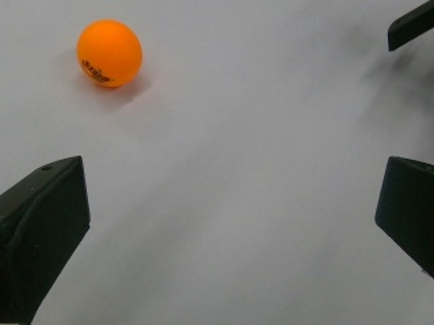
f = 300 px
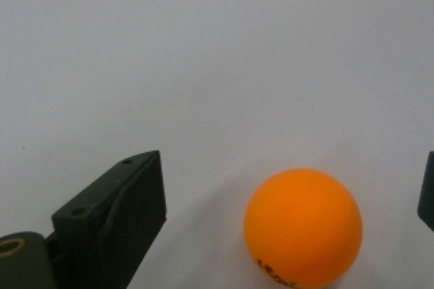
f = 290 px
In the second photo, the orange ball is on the right.
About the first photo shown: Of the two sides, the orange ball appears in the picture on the left.
